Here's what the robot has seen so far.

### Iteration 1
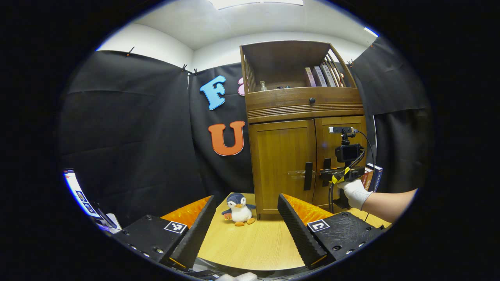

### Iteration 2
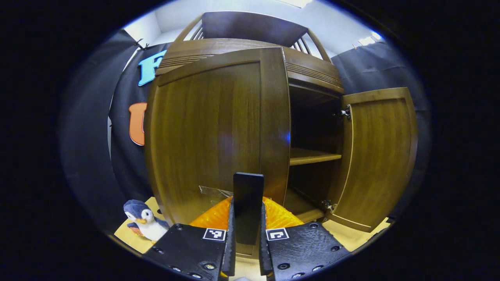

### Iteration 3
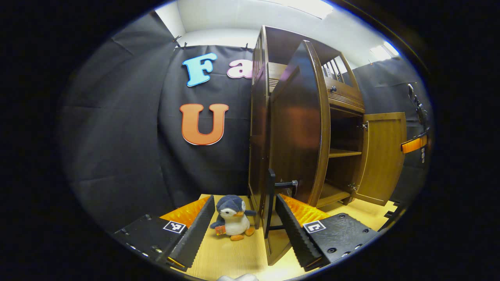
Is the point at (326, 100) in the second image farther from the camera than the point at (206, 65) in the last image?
no
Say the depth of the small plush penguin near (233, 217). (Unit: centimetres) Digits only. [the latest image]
32.4
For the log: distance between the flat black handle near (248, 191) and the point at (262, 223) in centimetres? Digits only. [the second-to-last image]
3.9
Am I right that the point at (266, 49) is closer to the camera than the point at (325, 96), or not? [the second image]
yes
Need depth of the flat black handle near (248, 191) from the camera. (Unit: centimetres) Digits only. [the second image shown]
11.0
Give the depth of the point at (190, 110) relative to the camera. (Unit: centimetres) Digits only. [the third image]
70.0
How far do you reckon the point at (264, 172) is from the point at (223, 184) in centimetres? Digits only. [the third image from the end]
66.6
